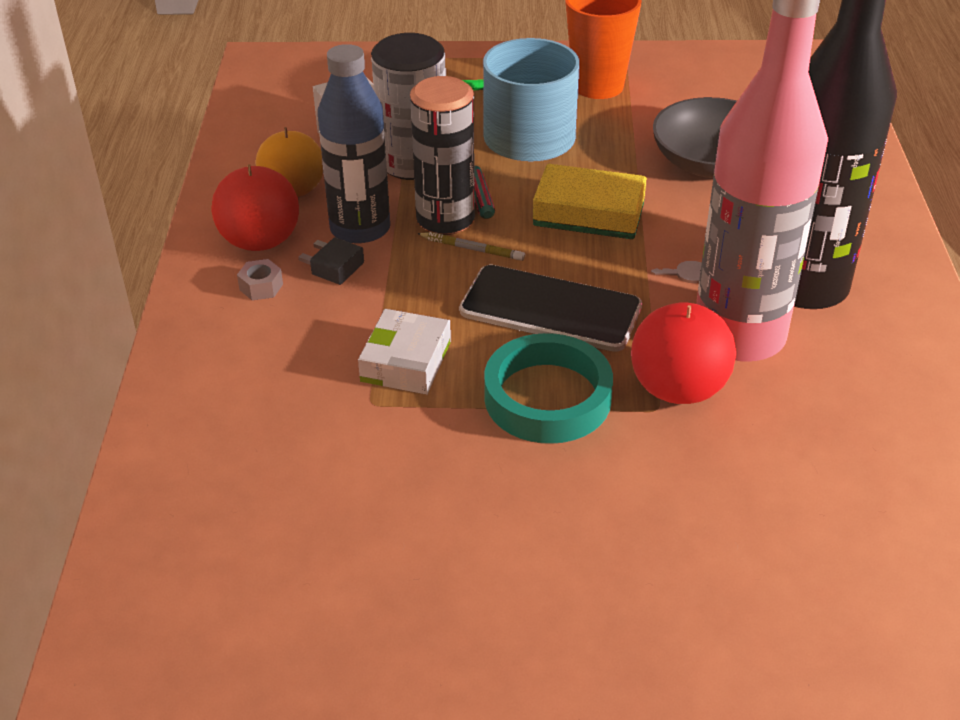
Let me know whether the can at pixel (x=443, y=154) is farther from the camera than 0.78 m. Answer in JSON.
=> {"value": true}
Determine the additional camera distance of the cup at pixel (x=602, y=43) over point (x=435, y=107). In meters, please. Round it. Answer in JSON.
=> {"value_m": 0.21}
What is the distance between the camera and the phone at pixel (x=551, y=306), in meters? Round it. Answer in JSON.
=> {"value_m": 1.05}
Please report the distance between the lens and the screwdriver at pixel (x=483, y=195). In meters, please. Round it. Answer in JSON.
=> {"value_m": 1.16}
In three-dimensional space, how far apart are the cup at pixel (x=602, y=43) and the can at pixel (x=443, y=154), in meters? Round it. Answer in JSON.
=> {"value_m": 0.27}
Estimate the camera's range to point (x=704, y=130). In meters, please. Round it. Answer in JSON.
=> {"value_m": 1.25}
From the camera's point of view, is point (x=667, y=411) more than 2 m away? Answer in JSON.
=> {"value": false}
